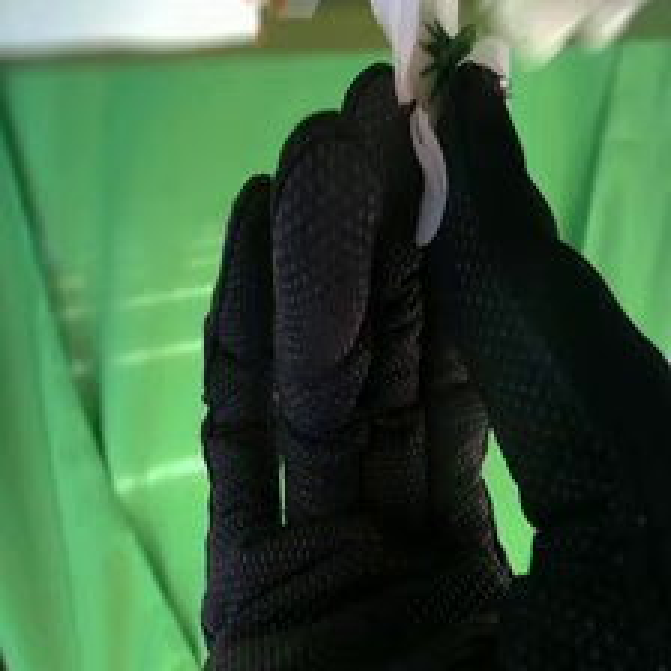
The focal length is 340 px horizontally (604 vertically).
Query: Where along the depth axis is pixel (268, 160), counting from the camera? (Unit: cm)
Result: Around 39.8 cm.
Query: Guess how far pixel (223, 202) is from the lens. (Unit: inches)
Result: Close to 15.9 in.
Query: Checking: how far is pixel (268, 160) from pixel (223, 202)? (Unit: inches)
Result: They're about 2.4 in apart.
